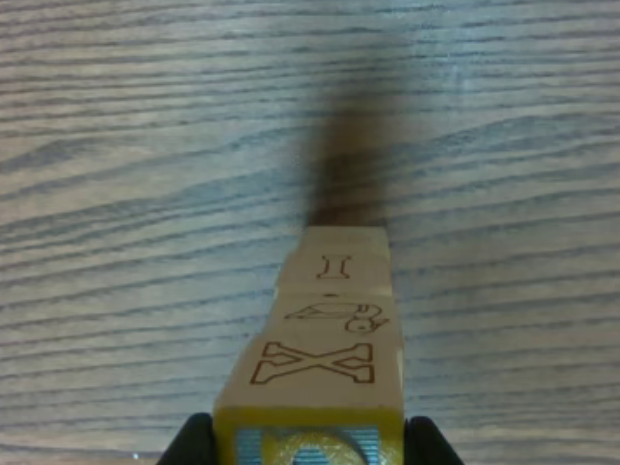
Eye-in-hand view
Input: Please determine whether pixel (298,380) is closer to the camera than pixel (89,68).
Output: yes
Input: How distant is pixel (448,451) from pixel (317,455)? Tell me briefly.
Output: Around 2.1 cm, point to point.
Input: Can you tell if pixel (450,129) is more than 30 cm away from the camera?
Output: no
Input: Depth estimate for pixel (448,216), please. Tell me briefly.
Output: Estimated at 19.8 cm.
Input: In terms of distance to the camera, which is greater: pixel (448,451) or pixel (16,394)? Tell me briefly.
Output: Pixel (16,394), I'd say.
